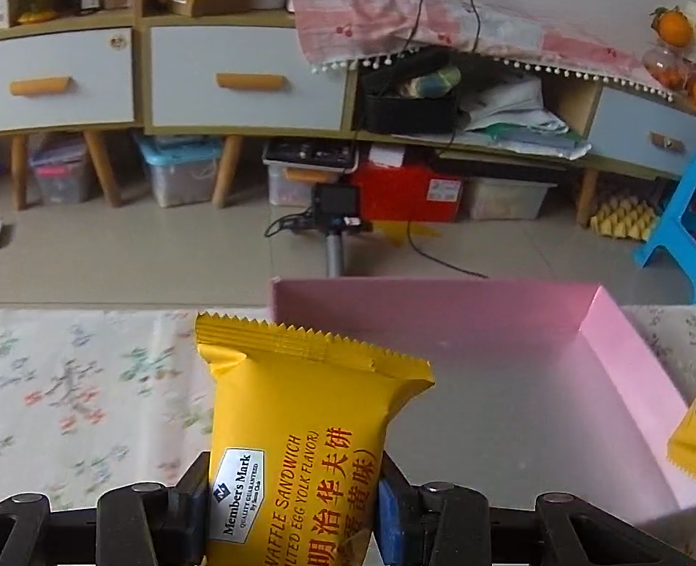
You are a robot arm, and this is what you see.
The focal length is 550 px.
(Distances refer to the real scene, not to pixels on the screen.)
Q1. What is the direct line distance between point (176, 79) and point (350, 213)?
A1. About 403 mm

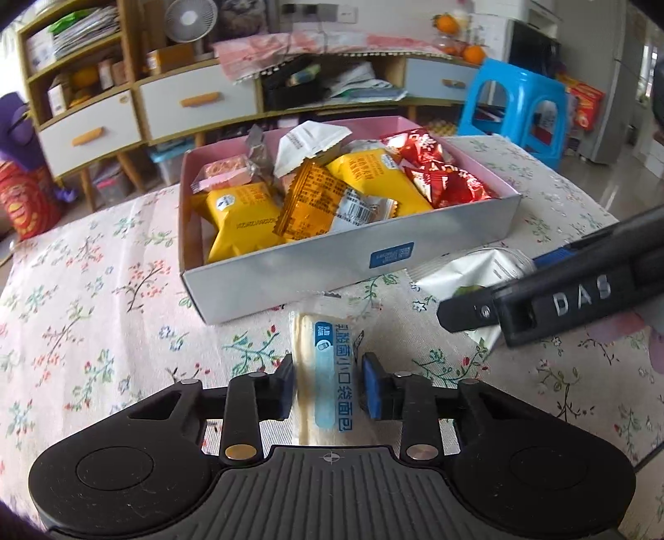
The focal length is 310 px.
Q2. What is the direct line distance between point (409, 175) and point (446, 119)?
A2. About 1370 mm

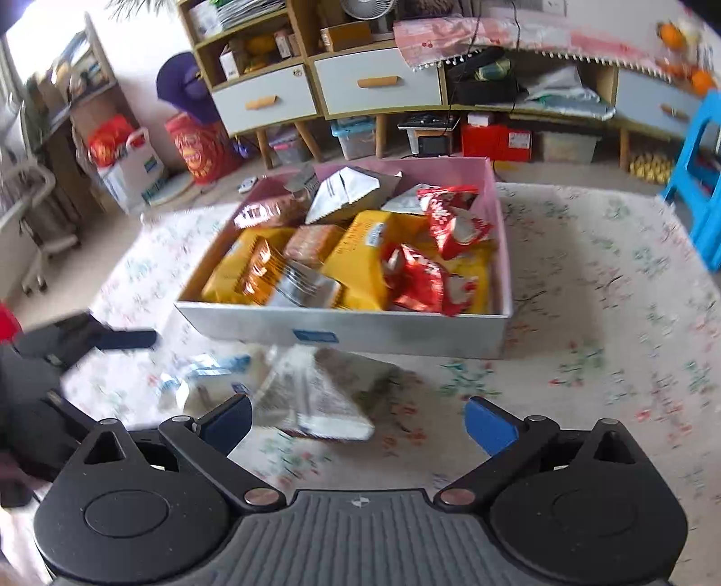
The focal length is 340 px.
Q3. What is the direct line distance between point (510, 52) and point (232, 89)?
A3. About 887 mm

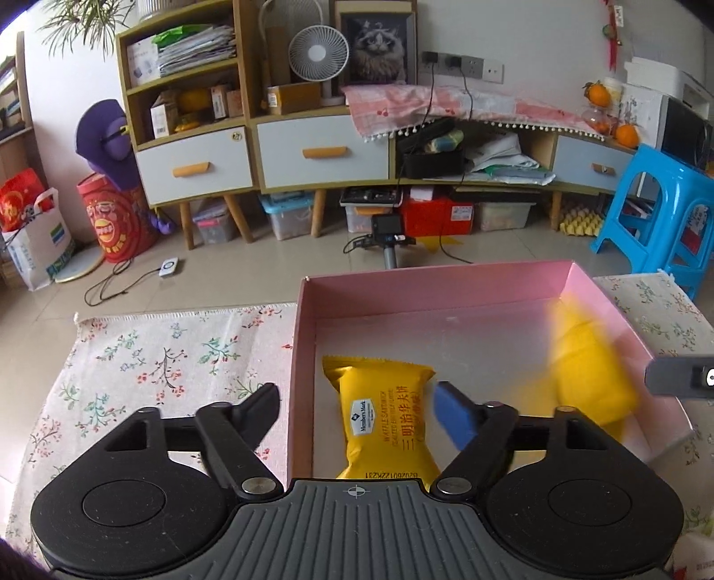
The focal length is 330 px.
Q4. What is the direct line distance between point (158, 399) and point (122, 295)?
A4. About 888 mm

